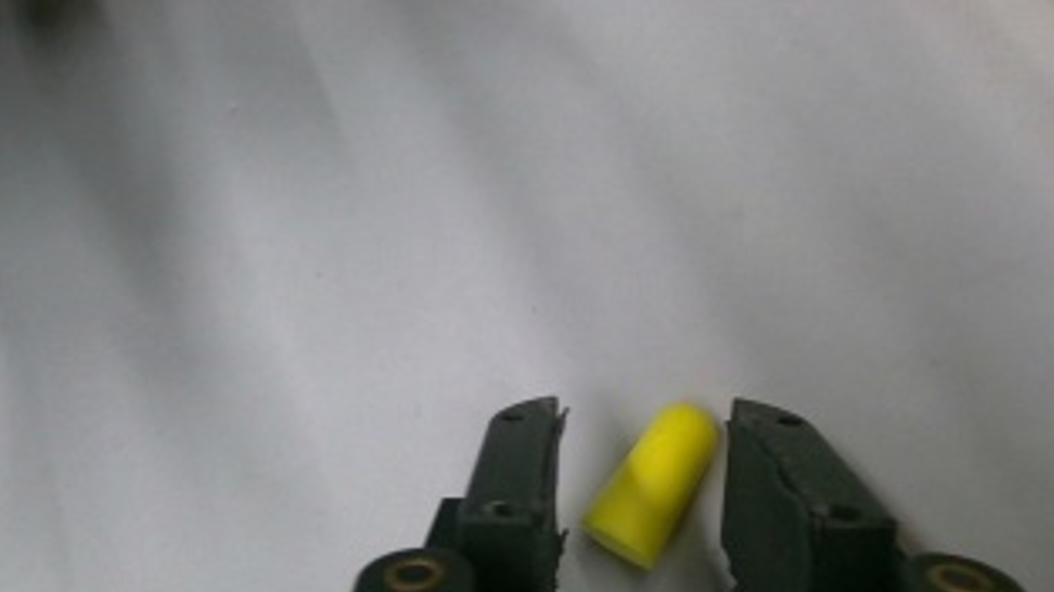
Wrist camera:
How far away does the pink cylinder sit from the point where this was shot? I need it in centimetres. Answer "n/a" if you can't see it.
n/a
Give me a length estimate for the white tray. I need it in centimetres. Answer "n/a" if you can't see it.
n/a
